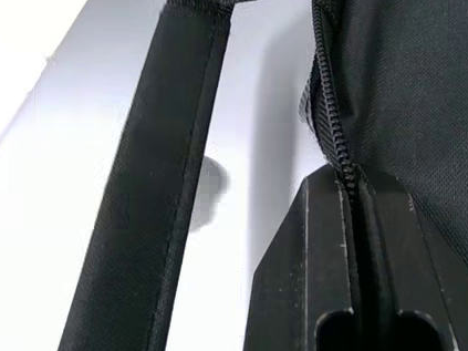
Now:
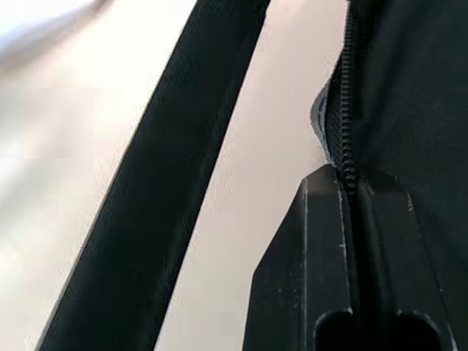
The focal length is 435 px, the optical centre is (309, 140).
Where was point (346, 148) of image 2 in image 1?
on the gripper
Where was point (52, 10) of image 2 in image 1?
[10, 103]
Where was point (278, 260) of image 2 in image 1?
on the gripper
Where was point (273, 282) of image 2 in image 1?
on the gripper
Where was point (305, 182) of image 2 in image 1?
on the gripper
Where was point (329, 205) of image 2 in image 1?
on the gripper
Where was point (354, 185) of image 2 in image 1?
on the gripper
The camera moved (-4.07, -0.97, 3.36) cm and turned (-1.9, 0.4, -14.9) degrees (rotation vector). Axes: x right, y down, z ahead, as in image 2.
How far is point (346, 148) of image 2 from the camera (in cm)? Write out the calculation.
In image 1: it moves with the camera, so can't triangulate
Depth by eye ≈ 8.8 cm
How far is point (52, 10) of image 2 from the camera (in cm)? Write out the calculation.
In image 1: (10, 103)
Lens distortion: too large to triangulate
Depth by eye ≈ 29.4 cm
